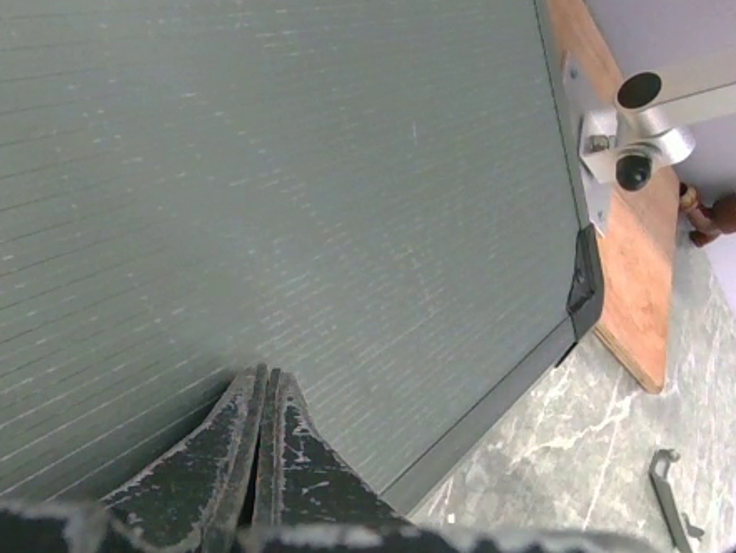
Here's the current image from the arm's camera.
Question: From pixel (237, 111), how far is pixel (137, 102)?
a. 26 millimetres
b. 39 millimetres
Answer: a

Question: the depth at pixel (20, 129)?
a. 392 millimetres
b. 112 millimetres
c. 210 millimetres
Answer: b

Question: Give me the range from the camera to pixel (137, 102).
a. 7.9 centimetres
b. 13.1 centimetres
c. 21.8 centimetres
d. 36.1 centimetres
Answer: b

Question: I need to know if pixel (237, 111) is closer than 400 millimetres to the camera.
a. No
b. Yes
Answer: b

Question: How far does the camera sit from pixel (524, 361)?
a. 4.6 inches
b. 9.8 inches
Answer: b

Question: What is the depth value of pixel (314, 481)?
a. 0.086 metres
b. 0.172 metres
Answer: a

